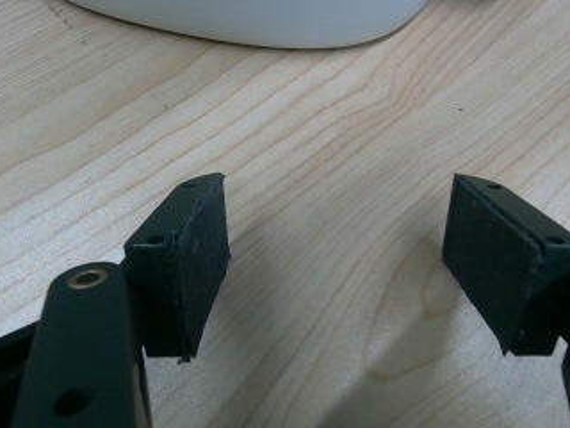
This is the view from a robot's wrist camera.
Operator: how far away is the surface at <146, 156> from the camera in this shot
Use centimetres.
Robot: 12.5cm.
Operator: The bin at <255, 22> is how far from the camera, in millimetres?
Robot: 135mm.
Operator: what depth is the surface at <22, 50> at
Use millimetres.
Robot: 148mm.
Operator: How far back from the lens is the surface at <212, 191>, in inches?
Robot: 3.4in.
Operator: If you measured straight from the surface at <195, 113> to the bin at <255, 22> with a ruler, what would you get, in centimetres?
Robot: 3.9cm.
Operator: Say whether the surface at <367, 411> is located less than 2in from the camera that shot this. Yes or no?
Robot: No.
